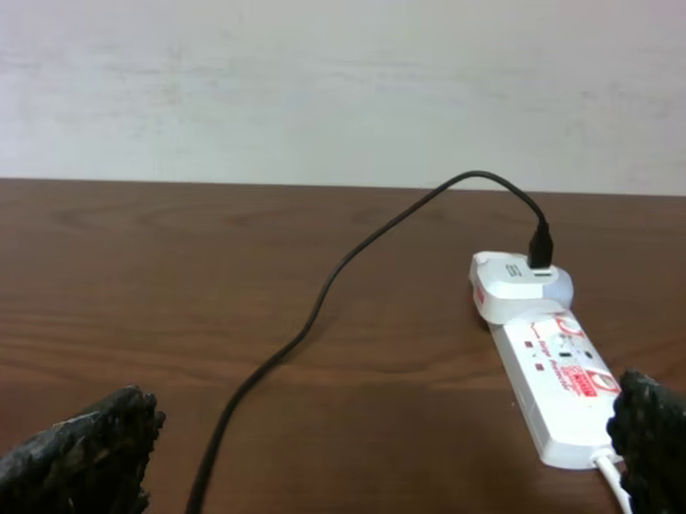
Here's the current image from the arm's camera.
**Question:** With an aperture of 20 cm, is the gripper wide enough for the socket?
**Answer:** yes

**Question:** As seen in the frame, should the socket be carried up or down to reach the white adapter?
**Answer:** up

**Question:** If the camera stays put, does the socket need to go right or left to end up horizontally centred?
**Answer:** left

